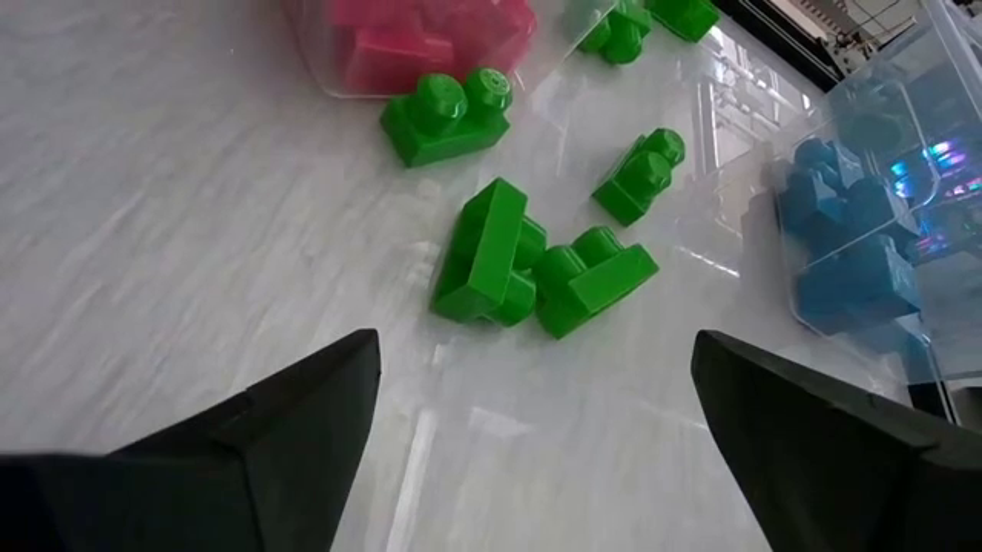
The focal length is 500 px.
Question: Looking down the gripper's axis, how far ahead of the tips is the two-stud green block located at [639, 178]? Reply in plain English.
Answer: To be level with the two-stud green block located at [639, 178], the gripper must still advance 20.2 cm.

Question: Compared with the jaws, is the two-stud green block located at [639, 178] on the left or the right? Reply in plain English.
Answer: In this image, the two-stud green block located at [639, 178] sits on the gripper's right.

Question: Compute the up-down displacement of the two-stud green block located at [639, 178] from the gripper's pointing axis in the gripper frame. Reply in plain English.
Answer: The up/down move of the end effector in its own frame that lines it up with the two-stud green block located at [639, 178] is 0.7 cm up.

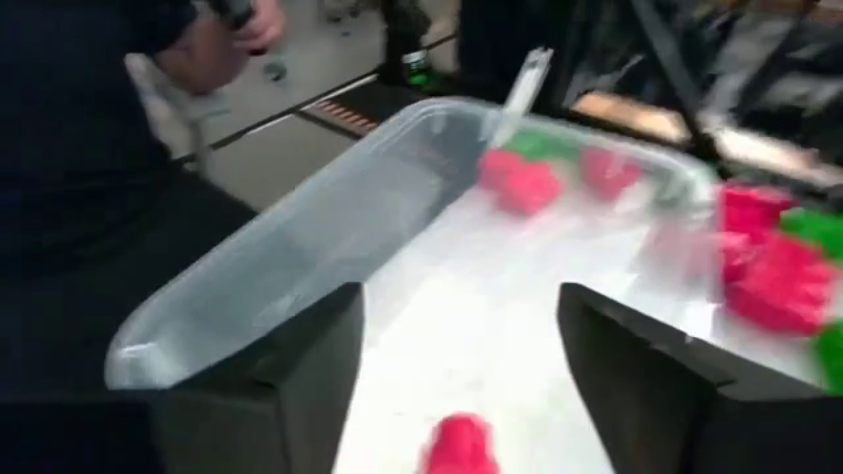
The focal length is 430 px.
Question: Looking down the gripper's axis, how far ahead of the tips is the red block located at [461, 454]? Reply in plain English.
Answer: To be level with the red block located at [461, 454], the gripper must still advance 5.8 cm.

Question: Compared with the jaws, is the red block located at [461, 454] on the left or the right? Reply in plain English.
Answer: In this image, the red block located at [461, 454] sits on the gripper's right.

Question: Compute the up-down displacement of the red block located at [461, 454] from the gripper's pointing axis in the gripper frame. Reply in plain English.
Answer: The up/down move of the end effector in its own frame that lines it up with the red block located at [461, 454] is 11.3 cm down.

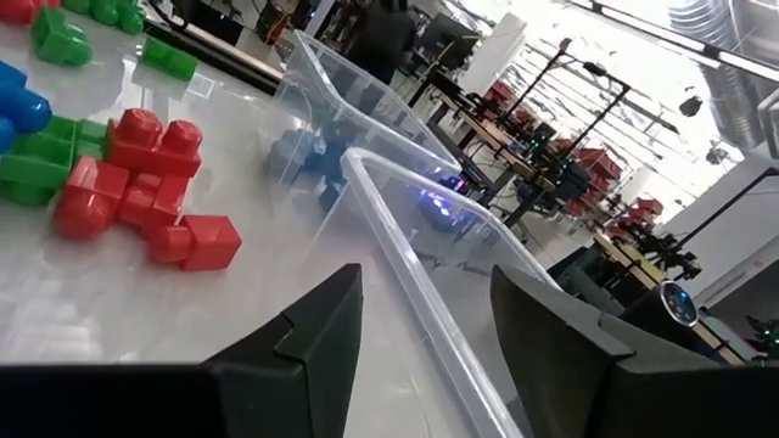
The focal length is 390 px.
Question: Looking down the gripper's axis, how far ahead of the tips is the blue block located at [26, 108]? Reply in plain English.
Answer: To be level with the blue block located at [26, 108], the gripper must still advance 15.2 cm.

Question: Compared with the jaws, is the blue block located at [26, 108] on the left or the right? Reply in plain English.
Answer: In this image, the blue block located at [26, 108] sits on the gripper's left.

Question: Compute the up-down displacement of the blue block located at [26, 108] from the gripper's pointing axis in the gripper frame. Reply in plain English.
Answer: The up/down move of the end effector in its own frame that lines it up with the blue block located at [26, 108] is 3.5 cm up.

